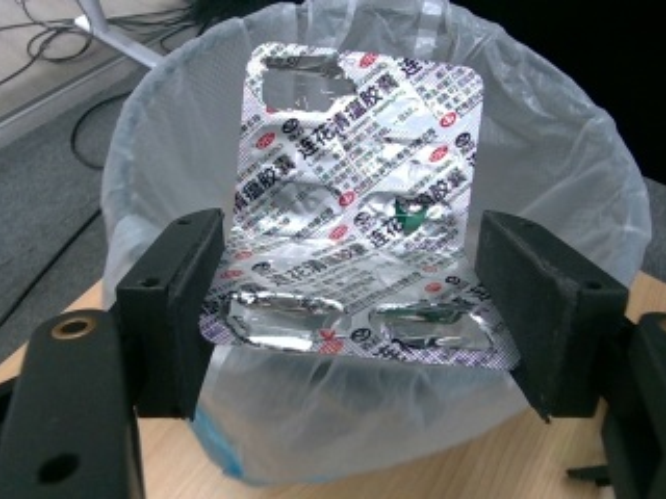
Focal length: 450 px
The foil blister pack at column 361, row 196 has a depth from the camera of 5.1 in.
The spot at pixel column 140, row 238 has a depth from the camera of 6.6 in.
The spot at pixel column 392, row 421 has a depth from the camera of 5.7 in.
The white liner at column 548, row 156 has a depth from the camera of 9.8 in.
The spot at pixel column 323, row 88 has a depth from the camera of 5.0 in.
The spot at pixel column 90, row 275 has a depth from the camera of 47.1 in.
